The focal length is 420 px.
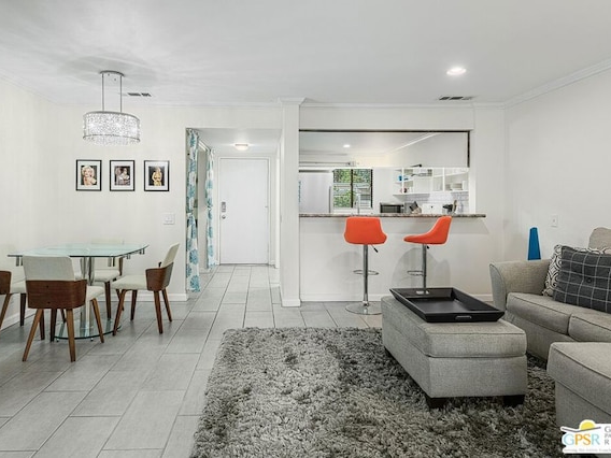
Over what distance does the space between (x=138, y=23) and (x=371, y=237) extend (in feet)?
9.48

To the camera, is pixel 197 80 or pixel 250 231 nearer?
pixel 197 80

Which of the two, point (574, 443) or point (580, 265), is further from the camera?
point (580, 265)

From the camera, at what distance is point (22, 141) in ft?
14.4

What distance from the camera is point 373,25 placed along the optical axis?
9.61 ft

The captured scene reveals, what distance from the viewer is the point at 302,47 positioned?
3357 millimetres

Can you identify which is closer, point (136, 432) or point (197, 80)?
point (136, 432)

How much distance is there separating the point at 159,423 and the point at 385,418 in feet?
4.02

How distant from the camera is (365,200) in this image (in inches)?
217

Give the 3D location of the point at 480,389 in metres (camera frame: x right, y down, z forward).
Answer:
(0.98, 0.90, 2.34)

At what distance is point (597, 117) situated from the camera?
3.72 metres

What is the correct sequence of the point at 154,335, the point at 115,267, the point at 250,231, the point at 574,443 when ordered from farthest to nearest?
the point at 250,231
the point at 115,267
the point at 154,335
the point at 574,443

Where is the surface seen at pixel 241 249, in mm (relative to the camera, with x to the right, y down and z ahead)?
(-1295, 425, 8580)

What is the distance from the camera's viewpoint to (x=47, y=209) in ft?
16.1

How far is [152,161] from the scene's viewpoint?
5186mm

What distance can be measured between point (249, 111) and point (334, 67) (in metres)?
1.72

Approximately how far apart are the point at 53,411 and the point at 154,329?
1.64 meters

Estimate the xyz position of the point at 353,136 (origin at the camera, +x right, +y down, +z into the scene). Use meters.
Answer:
(0.60, -1.17, 5.27)

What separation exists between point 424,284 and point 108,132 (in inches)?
142

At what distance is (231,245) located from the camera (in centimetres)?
856

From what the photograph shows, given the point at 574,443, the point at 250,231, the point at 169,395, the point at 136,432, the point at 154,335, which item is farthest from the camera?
the point at 250,231

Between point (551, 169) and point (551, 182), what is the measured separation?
134 mm

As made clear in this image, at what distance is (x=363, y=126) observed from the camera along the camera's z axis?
5.22 m
